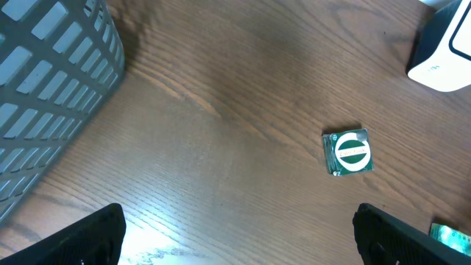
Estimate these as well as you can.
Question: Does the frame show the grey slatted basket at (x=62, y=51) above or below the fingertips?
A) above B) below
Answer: A) above

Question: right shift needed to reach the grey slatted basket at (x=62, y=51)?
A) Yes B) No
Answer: B) No

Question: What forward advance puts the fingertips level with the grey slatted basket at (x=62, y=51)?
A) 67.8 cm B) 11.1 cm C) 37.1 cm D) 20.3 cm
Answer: B) 11.1 cm

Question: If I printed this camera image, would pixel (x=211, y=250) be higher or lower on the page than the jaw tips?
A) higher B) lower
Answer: B) lower

